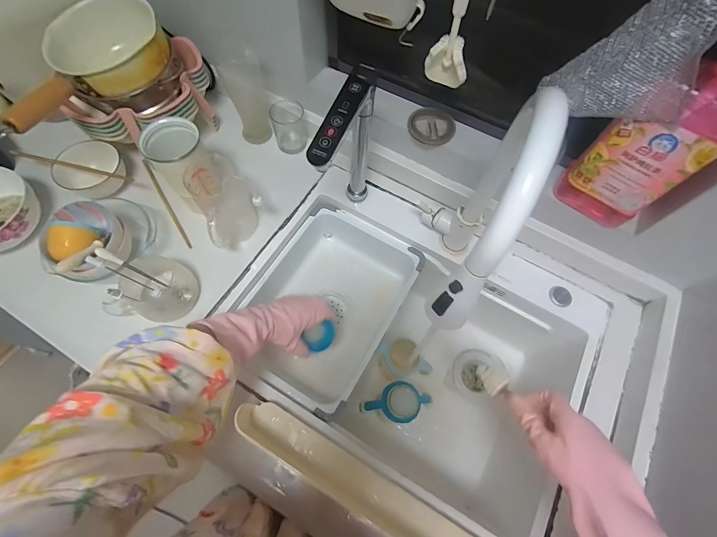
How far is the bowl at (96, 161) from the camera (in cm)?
63.0
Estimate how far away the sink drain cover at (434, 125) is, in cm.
60.0
